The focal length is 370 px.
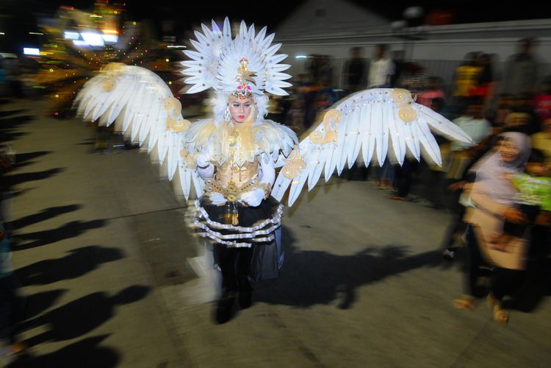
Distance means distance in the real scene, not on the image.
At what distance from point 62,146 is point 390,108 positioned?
7886 mm

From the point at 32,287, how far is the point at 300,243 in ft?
8.56

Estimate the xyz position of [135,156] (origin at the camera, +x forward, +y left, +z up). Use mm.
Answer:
(7609, 2893, 570)

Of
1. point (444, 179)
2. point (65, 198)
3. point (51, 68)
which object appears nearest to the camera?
point (65, 198)

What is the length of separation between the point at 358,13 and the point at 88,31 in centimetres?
1101

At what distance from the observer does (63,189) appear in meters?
5.70

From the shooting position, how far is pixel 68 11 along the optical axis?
20.8ft

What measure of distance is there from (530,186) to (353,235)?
6.84ft

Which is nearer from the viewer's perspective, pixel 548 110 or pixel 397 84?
pixel 548 110

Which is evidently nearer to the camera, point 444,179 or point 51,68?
point 444,179

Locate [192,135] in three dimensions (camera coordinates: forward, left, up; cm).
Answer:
(280, 63, 37)

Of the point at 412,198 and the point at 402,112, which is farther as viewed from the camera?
the point at 412,198

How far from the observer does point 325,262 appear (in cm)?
381

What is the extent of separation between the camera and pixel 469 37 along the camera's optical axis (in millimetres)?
8648

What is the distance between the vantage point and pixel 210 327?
9.10 ft

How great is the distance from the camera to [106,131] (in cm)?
802

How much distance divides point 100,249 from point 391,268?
3042mm

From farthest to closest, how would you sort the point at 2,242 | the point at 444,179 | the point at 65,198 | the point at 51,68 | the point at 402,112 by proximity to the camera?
the point at 51,68
the point at 444,179
the point at 65,198
the point at 402,112
the point at 2,242

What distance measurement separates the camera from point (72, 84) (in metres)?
6.82

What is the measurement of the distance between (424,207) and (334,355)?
341 cm

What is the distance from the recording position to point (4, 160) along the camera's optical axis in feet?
8.00

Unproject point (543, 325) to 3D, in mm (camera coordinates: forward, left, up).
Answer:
(2928, -2130, -1125)

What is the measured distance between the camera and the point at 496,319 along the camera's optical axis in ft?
9.69
